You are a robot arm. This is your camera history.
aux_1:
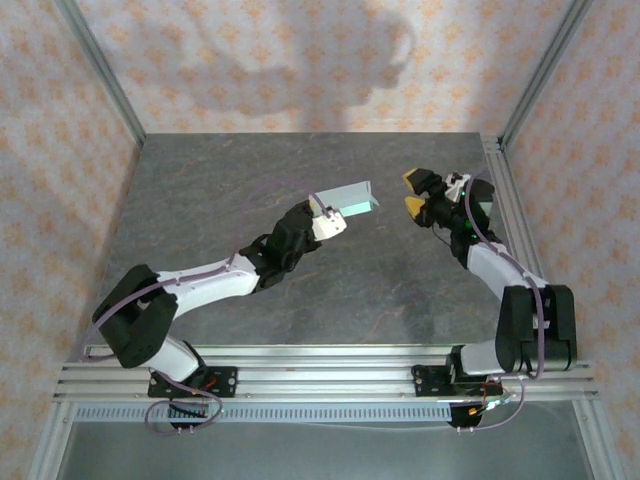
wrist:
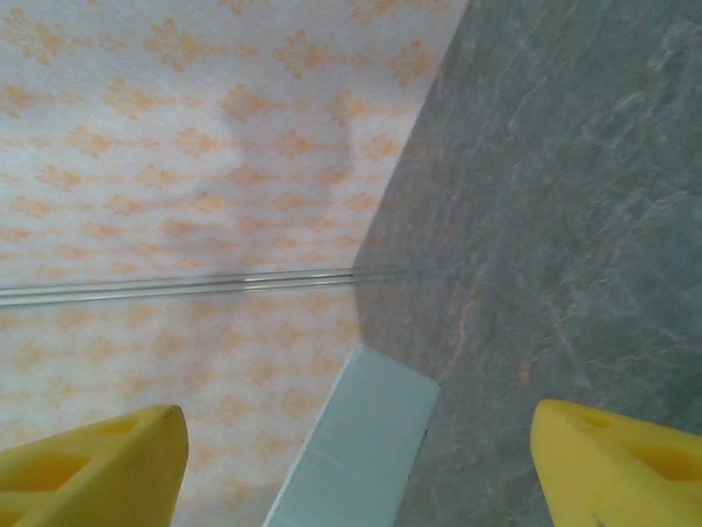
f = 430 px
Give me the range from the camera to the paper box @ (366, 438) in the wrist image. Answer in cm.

16.7 cm.

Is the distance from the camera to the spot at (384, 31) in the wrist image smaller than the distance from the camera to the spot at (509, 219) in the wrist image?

No.

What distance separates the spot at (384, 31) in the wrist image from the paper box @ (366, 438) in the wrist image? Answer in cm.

40.9 cm.

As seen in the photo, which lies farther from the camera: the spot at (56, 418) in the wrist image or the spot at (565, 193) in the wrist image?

The spot at (56, 418) in the wrist image.

